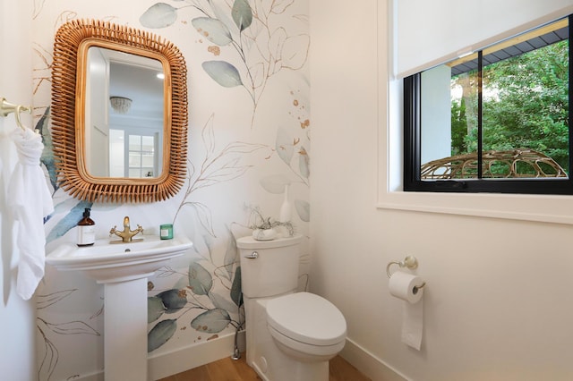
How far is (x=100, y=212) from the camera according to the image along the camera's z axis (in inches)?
55.7

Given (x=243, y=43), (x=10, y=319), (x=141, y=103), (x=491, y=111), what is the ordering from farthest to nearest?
(x=243, y=43)
(x=141, y=103)
(x=491, y=111)
(x=10, y=319)

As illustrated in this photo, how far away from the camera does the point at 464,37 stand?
1.18 m

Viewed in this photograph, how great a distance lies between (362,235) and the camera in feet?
5.33

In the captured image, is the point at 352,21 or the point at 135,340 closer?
the point at 135,340

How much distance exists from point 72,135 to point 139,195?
1.34ft

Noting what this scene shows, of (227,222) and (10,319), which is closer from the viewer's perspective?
(10,319)

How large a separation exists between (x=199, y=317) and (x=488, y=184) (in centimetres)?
169

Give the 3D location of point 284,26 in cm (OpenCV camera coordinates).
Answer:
(-2, -117, 195)

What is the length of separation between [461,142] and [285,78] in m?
1.21

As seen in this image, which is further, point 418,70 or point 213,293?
point 213,293

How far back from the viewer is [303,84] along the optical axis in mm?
2037

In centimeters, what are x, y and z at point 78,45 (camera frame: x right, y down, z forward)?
(-100, -70, 132)

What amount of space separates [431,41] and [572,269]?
1.09 m

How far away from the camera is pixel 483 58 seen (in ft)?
3.98

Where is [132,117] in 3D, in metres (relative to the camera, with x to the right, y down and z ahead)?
(-0.84, -0.39, 1.48)

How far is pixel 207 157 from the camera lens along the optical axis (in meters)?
1.68

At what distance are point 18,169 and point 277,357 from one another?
1348 millimetres

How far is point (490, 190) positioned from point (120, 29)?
76.3 inches

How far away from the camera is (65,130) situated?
130cm

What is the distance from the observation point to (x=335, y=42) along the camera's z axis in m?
1.82

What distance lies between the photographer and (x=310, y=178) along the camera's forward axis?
6.79ft

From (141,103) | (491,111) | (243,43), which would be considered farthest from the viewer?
(243,43)
